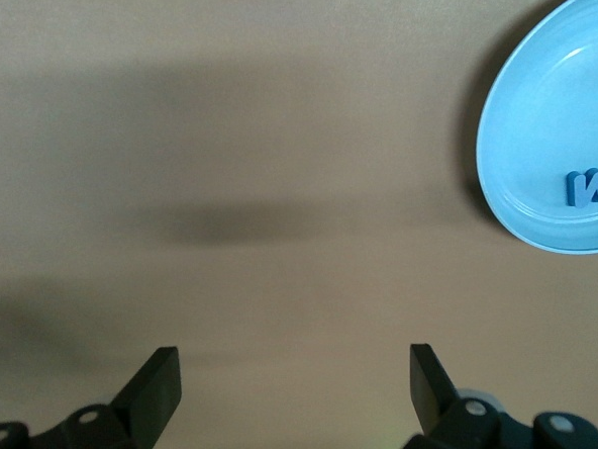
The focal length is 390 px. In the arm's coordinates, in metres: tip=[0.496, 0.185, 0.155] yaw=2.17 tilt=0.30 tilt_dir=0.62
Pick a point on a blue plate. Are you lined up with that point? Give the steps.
Blue plate: pixel (560, 140)
Spot straight below the gripper: (303, 203)
Gap right in the picture: about 0.193 m
Gap up in the picture: about 0.049 m
Picture right, in the arm's axes = (cos(yaw), sin(yaw)) = (cos(2.17), sin(2.17)) = (-0.564, 0.826)
Picture up, in the arm's axes = (-sin(yaw), cos(yaw)) = (-0.826, -0.564)
Move = gap right * picture right + gap up * picture up = 0.193 * (-0.564, 0.826) + 0.049 * (-0.826, -0.564) = (-0.149, 0.132) m
New position = tip + move = (0.496, 0.185) + (-0.149, 0.132) = (0.347, 0.317) m
Length of the move = sqrt((-0.149)^2 + 0.132^2) = 0.199 m
Lined up (within 0.02 m)? 0.199 >= 0.02, so no
